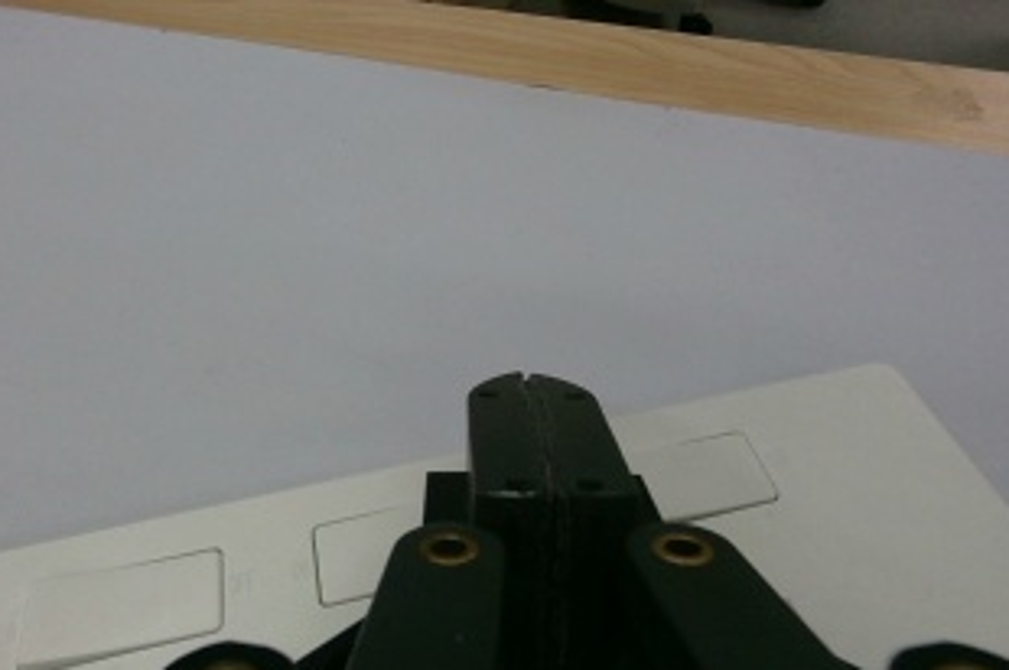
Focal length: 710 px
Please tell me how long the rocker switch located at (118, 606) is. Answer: 3.0 cm
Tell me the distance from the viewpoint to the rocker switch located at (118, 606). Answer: 10.5 cm
